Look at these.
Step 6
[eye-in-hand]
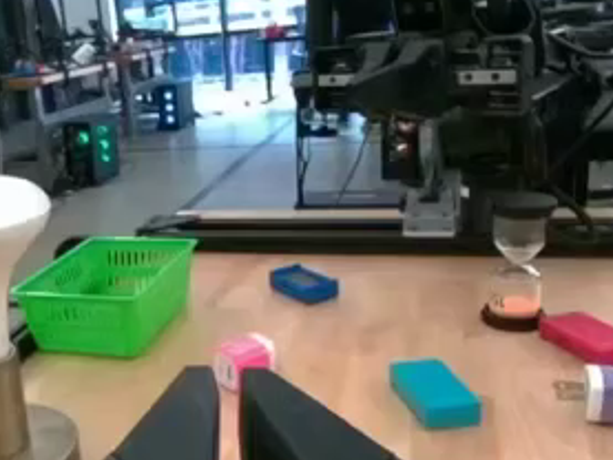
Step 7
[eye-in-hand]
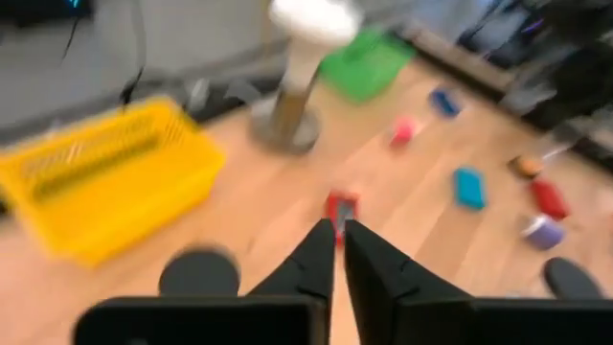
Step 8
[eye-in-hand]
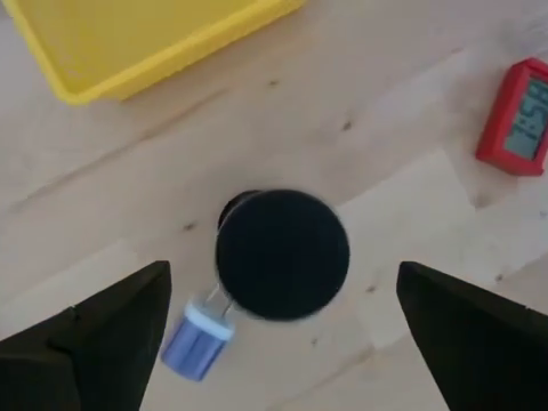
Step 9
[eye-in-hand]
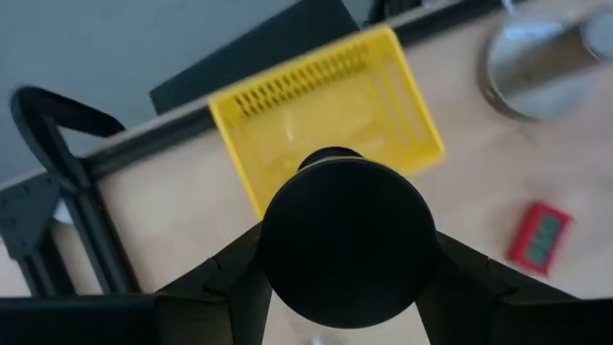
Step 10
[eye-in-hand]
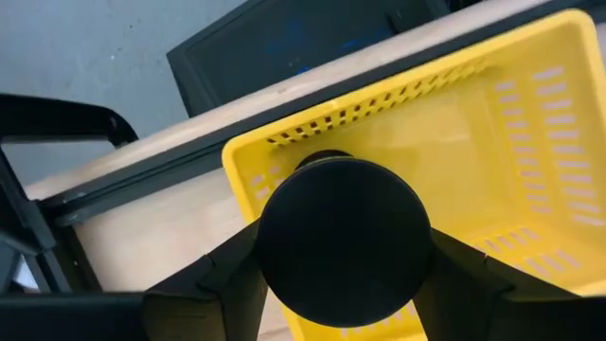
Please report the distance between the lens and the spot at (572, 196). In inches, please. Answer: About 5.7 inches
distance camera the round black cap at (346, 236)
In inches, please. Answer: About 3.3 inches
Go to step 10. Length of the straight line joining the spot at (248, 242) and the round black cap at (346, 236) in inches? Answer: About 1.0 inches
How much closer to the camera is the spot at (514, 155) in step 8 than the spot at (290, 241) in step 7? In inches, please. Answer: 3.8 inches
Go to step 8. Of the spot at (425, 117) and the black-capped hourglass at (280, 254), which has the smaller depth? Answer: The black-capped hourglass at (280, 254)
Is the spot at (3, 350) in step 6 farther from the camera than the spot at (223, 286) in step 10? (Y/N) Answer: Y
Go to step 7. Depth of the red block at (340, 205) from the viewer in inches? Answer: About 14.0 inches
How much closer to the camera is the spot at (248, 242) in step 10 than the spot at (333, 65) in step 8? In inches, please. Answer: 5.6 inches
